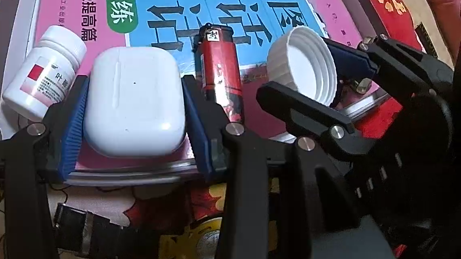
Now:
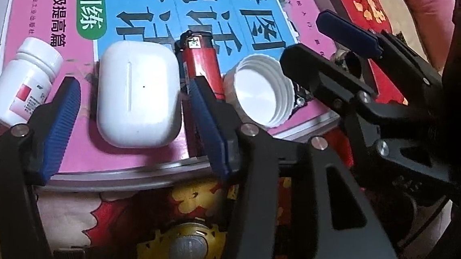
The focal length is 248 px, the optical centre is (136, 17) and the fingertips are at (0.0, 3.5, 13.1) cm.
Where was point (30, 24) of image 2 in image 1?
[60, 20]
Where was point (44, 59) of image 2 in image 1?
[68, 46]
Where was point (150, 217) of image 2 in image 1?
[184, 213]
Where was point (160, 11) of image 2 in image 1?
[190, 4]
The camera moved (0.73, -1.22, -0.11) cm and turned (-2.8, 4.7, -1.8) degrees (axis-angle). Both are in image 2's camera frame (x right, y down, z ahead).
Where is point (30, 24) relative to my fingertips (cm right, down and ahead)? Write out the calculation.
In image 1: (60, 20)
Lens distortion: small
Corrected for the turn = (60, 20) rotated by (2.8, -4.7, 1.8) degrees = (37, 5)
Shift in y = 5 - 24 = -19 px
Pixels from centre = 5 - 17 = -12 px
Depth = (focal length * move down - pixels from centre * move ahead) / shift = (248 * (-1.22) - (-12) * (-0.11)) / (-19) = (-302.56 - 1.32) / (-19) = -303.88 / (-19) = 16.0 cm
Right of the camera ~ -7.3 cm
Down from the camera ~ 0.5 cm
From the fingertips = (right, down, depth) - fingertips = (-7.3, 0.5, 16.0) - (0.0, 3.5, 13.1) = (-7.3, -3.0, 2.9) cm
Between the fingers? no
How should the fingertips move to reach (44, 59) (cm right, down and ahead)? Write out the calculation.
In image 1: (68, 46)
Lens distortion: too large to triangulate
Depth ~ 11.6 cm
Right of the camera ~ -4.6 cm
Down from the camera ~ 2.1 cm
From the fingertips = (right, down, depth) - fingertips = (-4.6, 2.1, 11.6) - (0.0, 3.5, 13.1) = (-4.6, -1.4, -1.5) cm
Between the fingers? maybe
